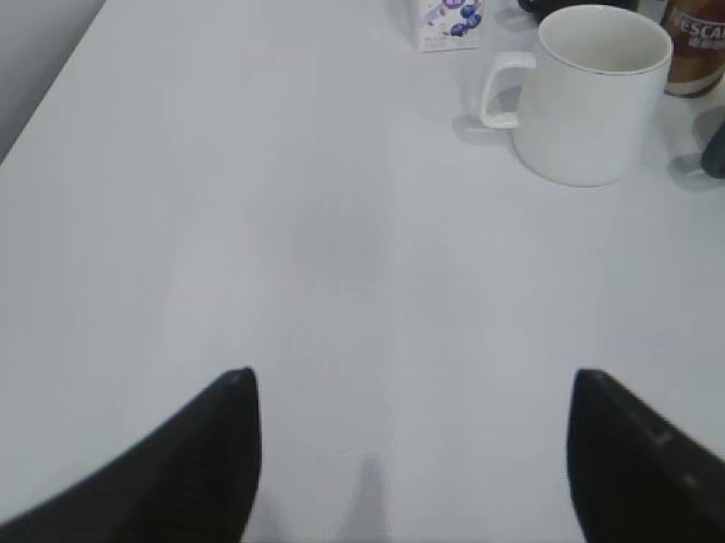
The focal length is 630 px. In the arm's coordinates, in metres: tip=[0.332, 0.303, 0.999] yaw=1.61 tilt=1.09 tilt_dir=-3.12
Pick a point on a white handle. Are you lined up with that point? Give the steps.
White handle: pixel (504, 61)
Spot straight below the gripper: below the picture
Offset right in the picture ~ 0.065 m
Offset up in the picture ~ 0.294 m
Picture right, in the arm's axes = (cos(yaw), sin(yaw)) = (cos(1.61), sin(1.61)) = (-0.039, 0.999)
Picture up, in the arm's axes = (-sin(yaw), cos(yaw)) = (-0.999, -0.039)
Move = offset right * picture right + offset up * picture up = 0.065 * (-0.039, 0.999) + 0.294 * (-0.999, -0.039) = (-0.296, 0.053) m
New position = tip + move = (0.332, 0.303) + (-0.296, 0.053) = (0.036, 0.356) m
Distance to move = sqrt((-0.296)**2 + 0.053**2) = 0.301 m
Lined up (within 0.02 m)? 0.301 >= 0.02, so no
